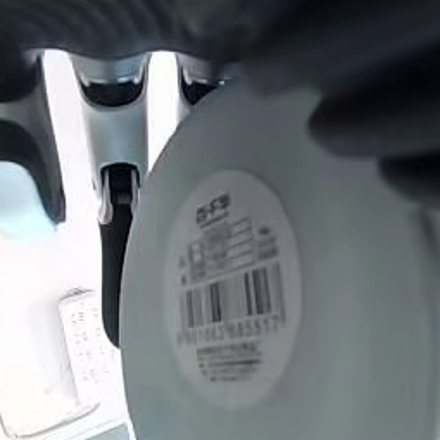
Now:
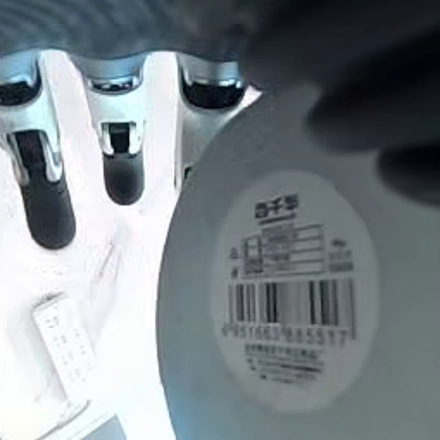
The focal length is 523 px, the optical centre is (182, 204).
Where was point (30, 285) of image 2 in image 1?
[61, 278]
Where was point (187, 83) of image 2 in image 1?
on the gripper
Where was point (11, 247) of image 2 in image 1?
[50, 234]
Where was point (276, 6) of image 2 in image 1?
on the gripper
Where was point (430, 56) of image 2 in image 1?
on the gripper
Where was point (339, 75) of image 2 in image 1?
on the gripper
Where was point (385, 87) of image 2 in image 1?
on the gripper
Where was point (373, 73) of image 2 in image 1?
on the gripper
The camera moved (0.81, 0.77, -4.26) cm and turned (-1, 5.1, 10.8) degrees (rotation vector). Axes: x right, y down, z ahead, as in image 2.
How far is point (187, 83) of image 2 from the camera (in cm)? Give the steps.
Same point in image 1: it moves with the camera, so can't triangulate
Depth ≈ 14.9 cm
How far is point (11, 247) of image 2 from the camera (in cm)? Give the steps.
Same point in image 1: (50, 234)
Lens distortion: small
Without the rotation = (50, 234) rotated by (1, -5.1, -10.8) degrees = (7, 255)
Parallax in y = 255 - 247 = 8 px, too small to triangulate
Depth ≈ 79.9 cm
